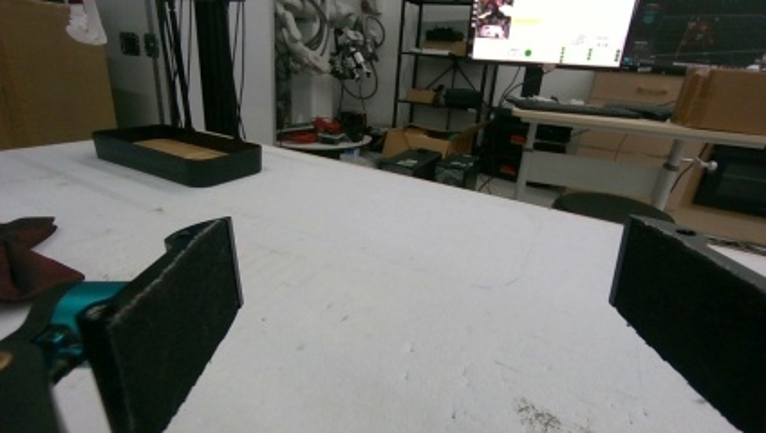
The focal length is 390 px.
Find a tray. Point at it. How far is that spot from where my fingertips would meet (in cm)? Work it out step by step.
Where the fingertips would meet: at (414, 238), depth ~ 11.2 cm
Tray: at (130, 148), depth ~ 43.3 cm
Ahead = object depth - fingertip depth = 43.3 - 11.2 = 32.1 cm
Right of the fingertips ~ -28.9 cm
Down from the fingertips ~ -8.1 cm
Distance = sqrt(ahead**2 + right**2 + down**2) = sqrt(32.1**2 + (-28.9)**2 + (-8.1)**2) = 43.9 cm
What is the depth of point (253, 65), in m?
2.27
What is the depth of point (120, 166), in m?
0.45
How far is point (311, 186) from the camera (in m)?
0.43
